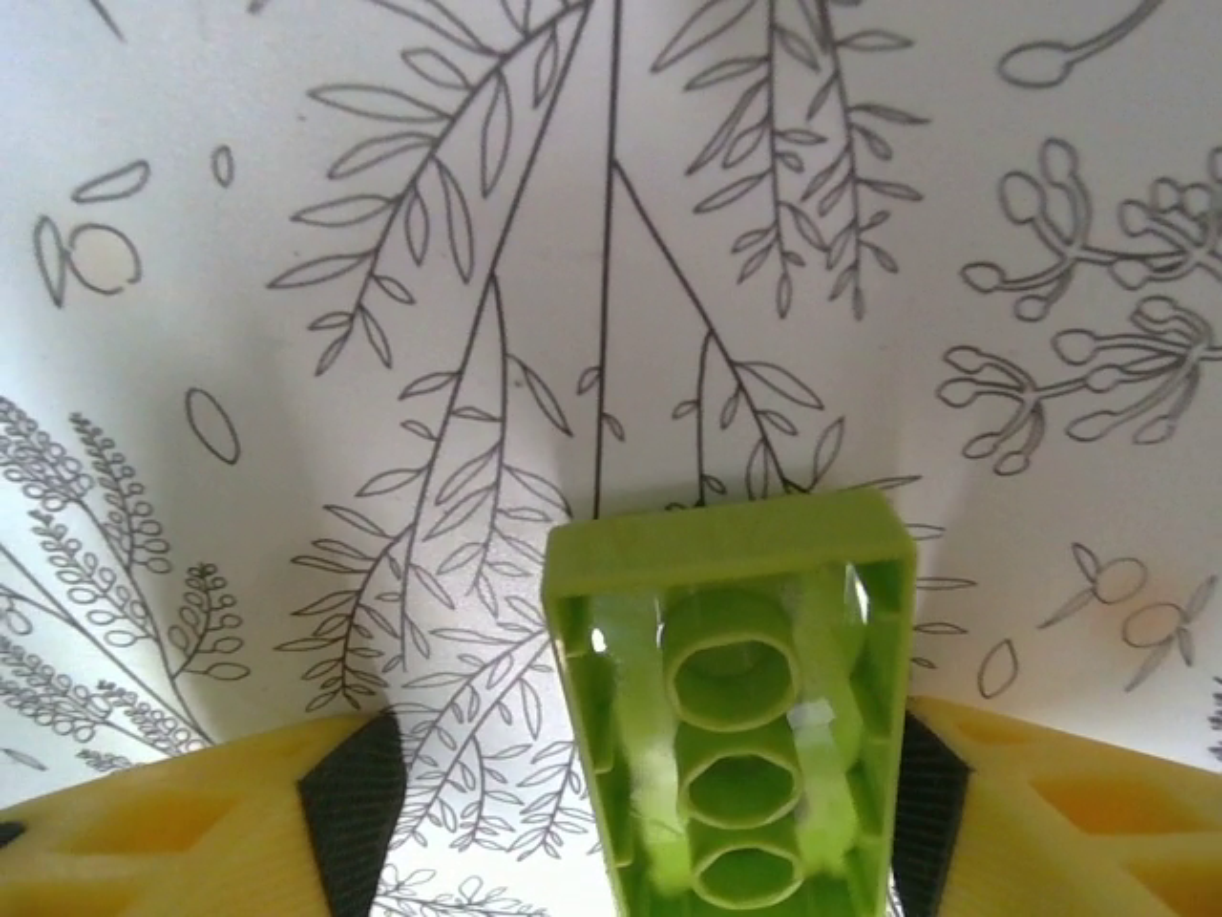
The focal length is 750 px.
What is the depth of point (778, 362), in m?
0.068
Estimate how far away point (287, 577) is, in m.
0.079
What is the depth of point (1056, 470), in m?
0.074
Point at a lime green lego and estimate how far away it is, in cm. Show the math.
Location: (732, 639)
Opposite edges: (569, 703), (902, 703)
Span in the image = 902 - 569 = 333 px
True span ≈ 3.2 cm
Depth = focal length * true span / span in the image = 750 * 3.2 / 333 = 7.2 cm
